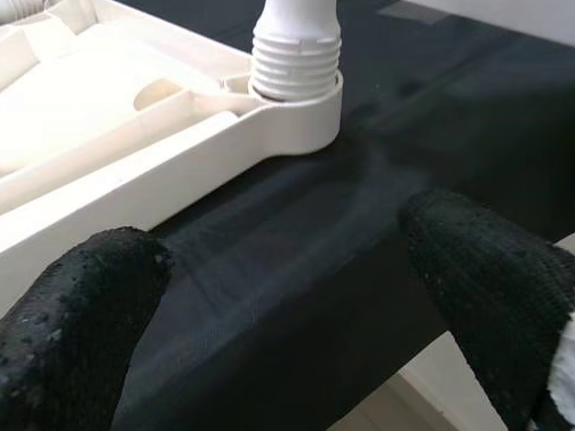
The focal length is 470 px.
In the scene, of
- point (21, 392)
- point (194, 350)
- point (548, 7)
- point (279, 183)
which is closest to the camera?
point (21, 392)

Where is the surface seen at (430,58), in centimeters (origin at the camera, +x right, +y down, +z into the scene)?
(10.0, -11.0, 33.0)

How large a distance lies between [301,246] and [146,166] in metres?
0.078

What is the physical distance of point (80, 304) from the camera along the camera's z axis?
66mm

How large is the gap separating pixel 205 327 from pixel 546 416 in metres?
0.137

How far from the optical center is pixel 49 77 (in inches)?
13.51

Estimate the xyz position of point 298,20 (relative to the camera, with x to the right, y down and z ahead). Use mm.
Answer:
(5, -91, 215)

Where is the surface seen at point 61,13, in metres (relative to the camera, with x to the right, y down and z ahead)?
(-0.190, -0.170, 0.378)

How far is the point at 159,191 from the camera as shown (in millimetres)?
212

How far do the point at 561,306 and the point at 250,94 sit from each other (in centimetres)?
20.0

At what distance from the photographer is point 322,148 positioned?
0.255 meters

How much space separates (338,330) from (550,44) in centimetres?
27.1

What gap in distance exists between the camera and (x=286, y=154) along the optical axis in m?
0.251

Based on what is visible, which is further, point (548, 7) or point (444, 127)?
point (548, 7)

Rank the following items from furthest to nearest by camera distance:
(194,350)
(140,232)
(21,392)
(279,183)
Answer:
1. (279,183)
2. (194,350)
3. (140,232)
4. (21,392)

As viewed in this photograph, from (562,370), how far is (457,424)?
81.3 centimetres

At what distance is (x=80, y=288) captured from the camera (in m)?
0.068

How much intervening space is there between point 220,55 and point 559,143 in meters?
0.215

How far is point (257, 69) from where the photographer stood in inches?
9.20

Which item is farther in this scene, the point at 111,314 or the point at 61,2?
the point at 61,2

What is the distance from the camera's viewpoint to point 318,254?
206 millimetres

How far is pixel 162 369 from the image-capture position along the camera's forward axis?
173mm

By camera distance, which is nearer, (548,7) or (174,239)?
(174,239)
